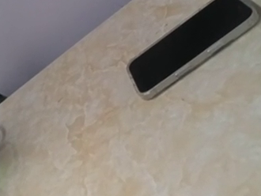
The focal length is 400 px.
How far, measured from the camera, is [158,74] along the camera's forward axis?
43.0 cm

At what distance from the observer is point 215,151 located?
1.097 ft

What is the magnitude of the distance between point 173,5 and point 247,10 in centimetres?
13.6

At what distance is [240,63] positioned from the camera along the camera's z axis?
0.384 metres

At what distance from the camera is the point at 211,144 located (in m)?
0.341

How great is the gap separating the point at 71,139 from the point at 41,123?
7.9 cm

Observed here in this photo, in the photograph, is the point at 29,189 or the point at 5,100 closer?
the point at 29,189

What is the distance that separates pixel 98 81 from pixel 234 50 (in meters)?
0.182

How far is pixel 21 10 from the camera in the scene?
2.016 ft

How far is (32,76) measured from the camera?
685 millimetres

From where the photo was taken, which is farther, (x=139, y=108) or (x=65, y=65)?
(x=65, y=65)

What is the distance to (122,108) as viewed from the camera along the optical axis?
0.445 meters

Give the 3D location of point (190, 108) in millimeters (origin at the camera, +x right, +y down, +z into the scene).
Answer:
(57, 10, 385)

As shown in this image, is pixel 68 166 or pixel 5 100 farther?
pixel 5 100

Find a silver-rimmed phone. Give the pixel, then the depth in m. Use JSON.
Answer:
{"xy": [193, 45], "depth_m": 0.426}

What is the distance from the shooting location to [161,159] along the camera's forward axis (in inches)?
14.32

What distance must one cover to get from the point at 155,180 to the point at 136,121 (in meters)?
0.084

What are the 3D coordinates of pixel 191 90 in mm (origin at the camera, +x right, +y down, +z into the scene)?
(61, -7, 400)
